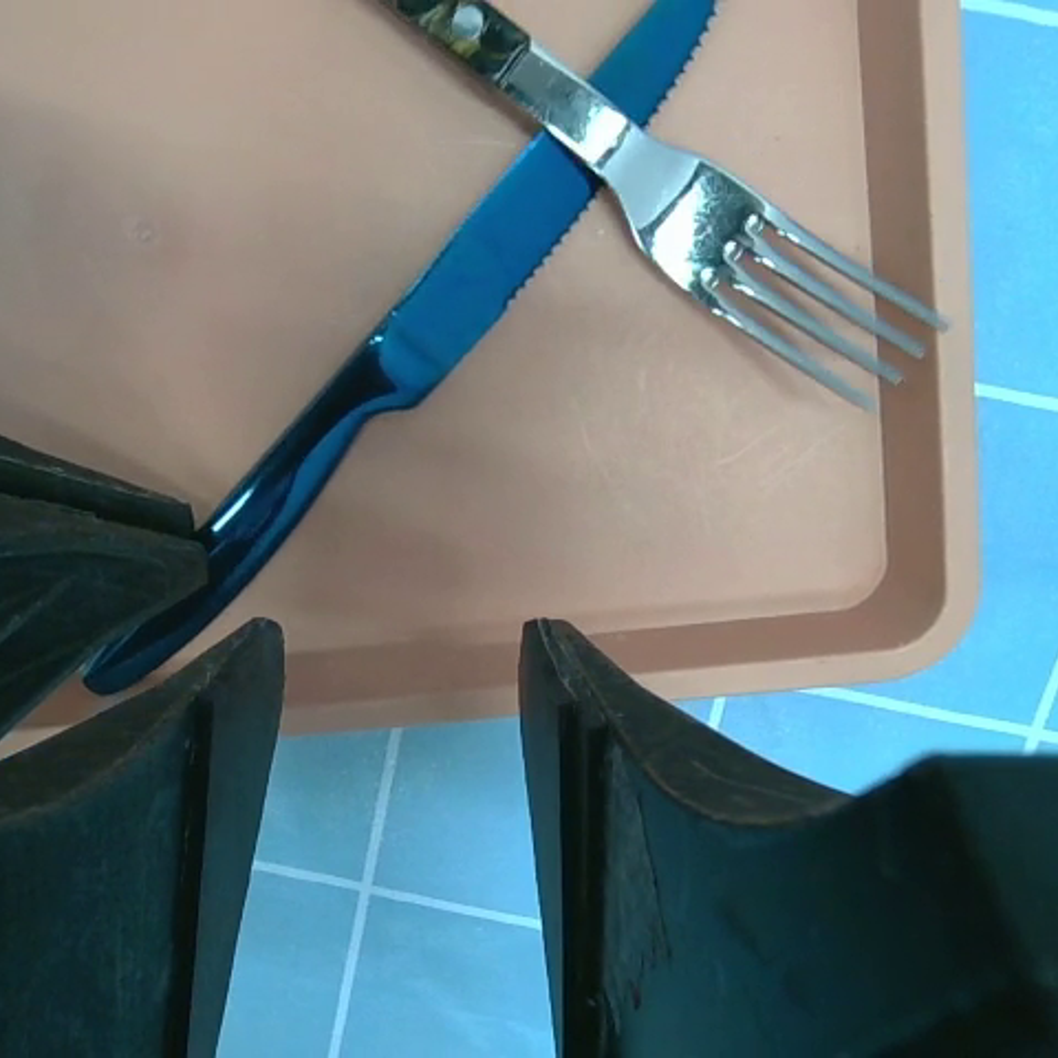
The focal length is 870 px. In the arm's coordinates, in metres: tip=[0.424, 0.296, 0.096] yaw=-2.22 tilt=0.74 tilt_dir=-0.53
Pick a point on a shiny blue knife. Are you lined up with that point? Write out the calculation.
Shiny blue knife: at (501, 243)
Where the gripper would land if lowered straight down: (432, 573)
Offset right in the picture ≈ 0.016 m
Offset up in the picture ≈ 0.073 m
Picture right, in the arm's axes = (cos(yaw), sin(yaw)) = (cos(-2.22), sin(-2.22)) = (-0.605, -0.797)
Picture up, in the arm's axes = (-sin(yaw), cos(yaw)) = (0.797, -0.605)
Move = offset right * picture right + offset up * picture up = 0.016 * (-0.605, -0.797) + 0.073 * (0.797, -0.605) = (0.049, -0.057) m
New position = tip + move = (0.424, 0.296) + (0.049, -0.057) = (0.473, 0.239) m
Distance to move = sqrt(0.049^2 + (-0.057)^2) = 0.075 m
Lined up (within 0.02 m)? 0.075 >= 0.02, so no
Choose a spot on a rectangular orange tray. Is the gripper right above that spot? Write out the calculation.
Rectangular orange tray: at (109, 230)
Where the gripper would land if lowered straight down: (432, 573)
Offset right in the picture ≈ -0.074 m
Offset up in the picture ≈ 0.078 m
Picture right, in the arm's axes = (cos(yaw), sin(yaw)) = (cos(-2.22), sin(-2.22)) = (-0.605, -0.797)
Picture up, in the arm's axes = (-sin(yaw), cos(yaw)) = (0.797, -0.605)
Move = offset right * picture right + offset up * picture up = -0.074 * (-0.605, -0.797) + 0.078 * (0.797, -0.605) = (0.107, 0.012) m
New position = tip + move = (0.424, 0.296) + (0.107, 0.012) = (0.531, 0.308) m
Distance to move = sqrt(0.107^2 + 0.012^2) = 0.108 m
Lined up (within 0.02 m)? 0.108 >= 0.02, so no
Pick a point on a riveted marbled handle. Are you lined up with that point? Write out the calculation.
Riveted marbled handle: at (468, 42)
Where the gripper would land if lowered straight down: (432, 573)
Offset right in the picture ≈ 0.008 m
Offset up in the picture ≈ 0.114 m
Picture right, in the arm's axes = (cos(yaw), sin(yaw)) = (cos(-2.22), sin(-2.22)) = (-0.605, -0.797)
Picture up, in the arm's axes = (-sin(yaw), cos(yaw)) = (0.797, -0.605)
Move = offset right * picture right + offset up * picture up = 0.008 * (-0.605, -0.797) + 0.114 * (0.797, -0.605) = (0.086, -0.075) m
New position = tip + move = (0.424, 0.296) + (0.086, -0.075) = (0.510, 0.221) m
Distance to move = sqrt(0.086^2 + (-0.075)^2) = 0.114 m
Lined up (within 0.02 m)? 0.114 >= 0.02, so no
